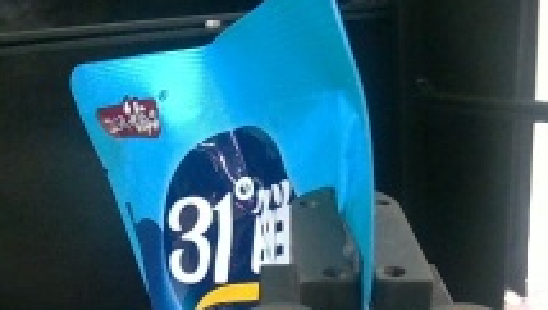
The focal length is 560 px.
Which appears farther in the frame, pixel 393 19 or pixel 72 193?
pixel 393 19

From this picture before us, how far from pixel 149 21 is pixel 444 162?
79.8 cm

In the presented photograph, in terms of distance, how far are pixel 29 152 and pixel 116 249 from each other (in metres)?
0.277

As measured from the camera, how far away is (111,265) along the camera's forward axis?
1.219 metres

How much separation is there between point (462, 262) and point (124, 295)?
87.7 centimetres

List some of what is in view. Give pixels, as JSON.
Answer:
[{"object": "pouch", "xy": [239, 203]}]

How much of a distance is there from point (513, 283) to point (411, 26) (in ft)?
3.135

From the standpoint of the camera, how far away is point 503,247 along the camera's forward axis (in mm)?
1360

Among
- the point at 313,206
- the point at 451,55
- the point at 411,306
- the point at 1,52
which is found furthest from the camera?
the point at 451,55

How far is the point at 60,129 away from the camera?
1.118m

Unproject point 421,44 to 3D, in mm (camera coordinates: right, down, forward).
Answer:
(372, -275, 1417)

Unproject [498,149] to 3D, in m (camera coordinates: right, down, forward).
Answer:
(0.528, -0.011, 1.298)

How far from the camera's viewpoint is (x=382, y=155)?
151.3 centimetres

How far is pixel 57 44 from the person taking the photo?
41.84 inches

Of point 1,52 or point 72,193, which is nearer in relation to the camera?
point 1,52

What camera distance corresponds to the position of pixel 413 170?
1.469 meters

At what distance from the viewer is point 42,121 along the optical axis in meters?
1.097

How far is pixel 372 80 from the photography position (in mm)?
1474
